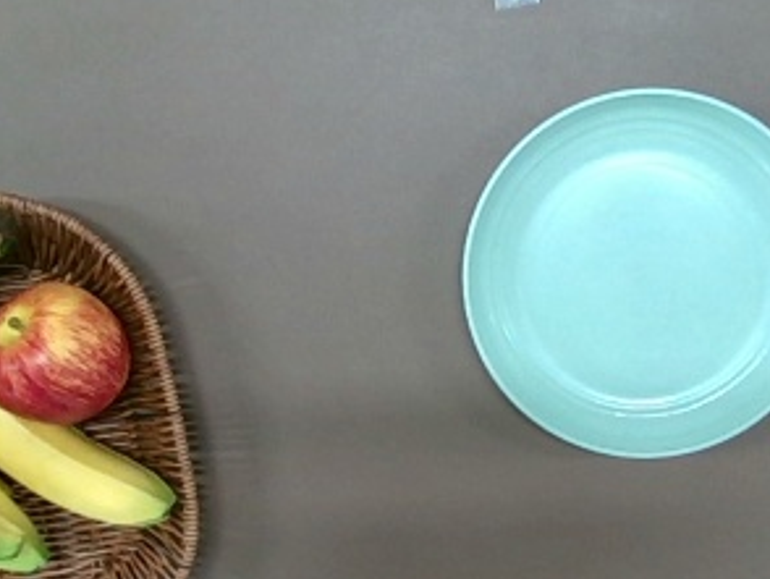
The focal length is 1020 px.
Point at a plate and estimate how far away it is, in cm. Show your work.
Pixel: (650, 237)
Edge pixels: (649, 90), (649, 457)
Span in the image = 457 − 90 = 367 px
True span ≈ 19.6 cm
Distance from the camera = focal length × true span ÷ span in the image = 1020 × 19.6 ÷ 367 = 54.5 cm
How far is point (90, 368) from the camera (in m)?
0.53
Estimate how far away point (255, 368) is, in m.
0.58
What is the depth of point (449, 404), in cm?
58.1
